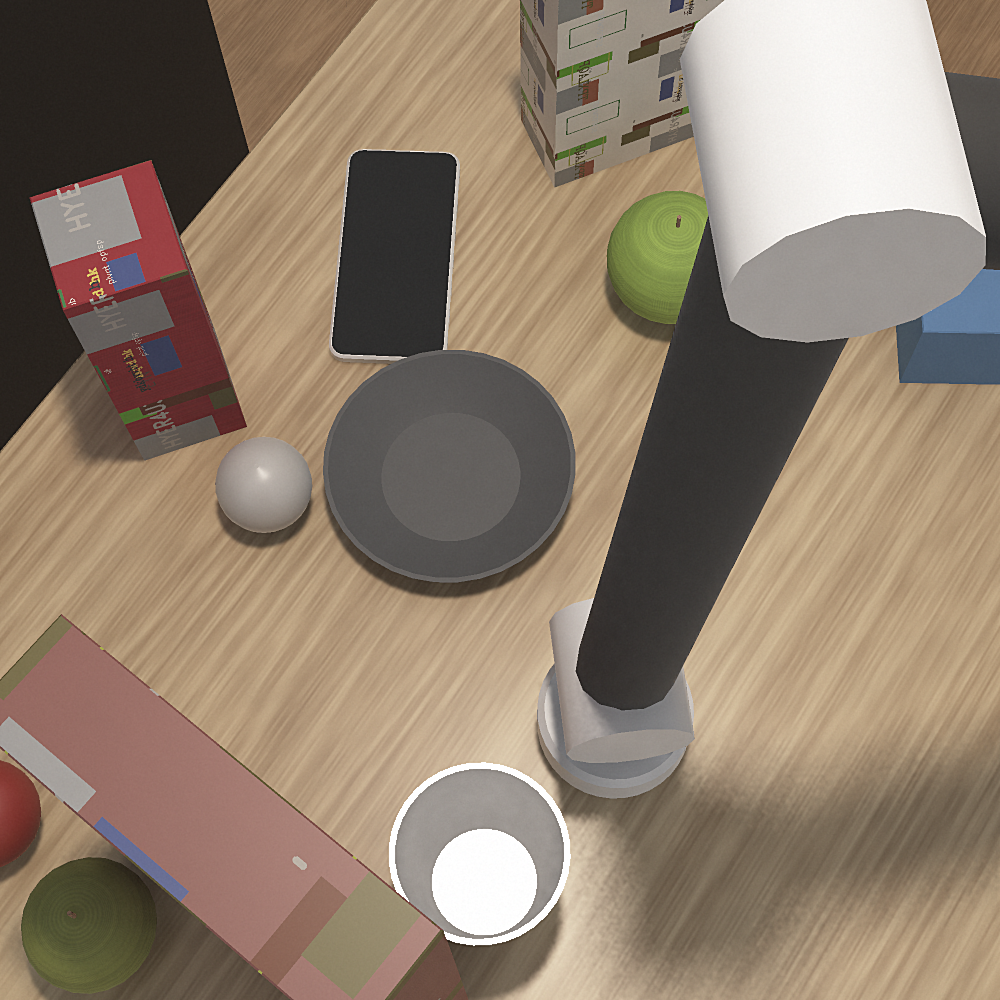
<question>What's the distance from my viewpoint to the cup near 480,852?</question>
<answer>95cm.</answer>
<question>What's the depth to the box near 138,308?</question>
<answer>88cm.</answer>
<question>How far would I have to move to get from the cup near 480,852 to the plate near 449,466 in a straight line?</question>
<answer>23cm.</answer>
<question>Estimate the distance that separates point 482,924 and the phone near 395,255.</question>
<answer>42cm.</answer>
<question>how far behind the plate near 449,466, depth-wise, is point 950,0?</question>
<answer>100cm.</answer>
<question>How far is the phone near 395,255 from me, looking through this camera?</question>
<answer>108cm.</answer>
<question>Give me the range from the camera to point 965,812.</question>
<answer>95cm.</answer>
